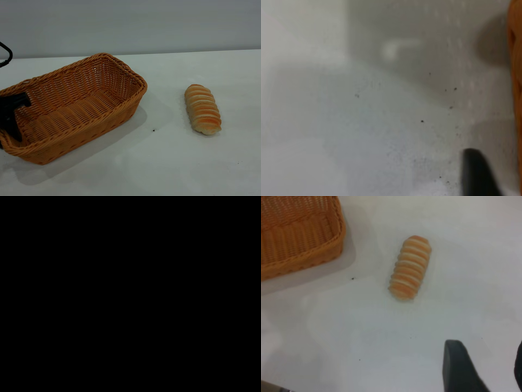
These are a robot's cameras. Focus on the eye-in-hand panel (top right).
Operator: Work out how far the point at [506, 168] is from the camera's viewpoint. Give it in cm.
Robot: 18 cm
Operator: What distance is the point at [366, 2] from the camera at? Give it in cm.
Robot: 14 cm
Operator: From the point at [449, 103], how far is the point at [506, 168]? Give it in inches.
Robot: 2 in
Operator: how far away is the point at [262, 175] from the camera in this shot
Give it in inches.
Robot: 6 in
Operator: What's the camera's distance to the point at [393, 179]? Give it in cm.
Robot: 17 cm
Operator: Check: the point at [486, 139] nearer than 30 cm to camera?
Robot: yes
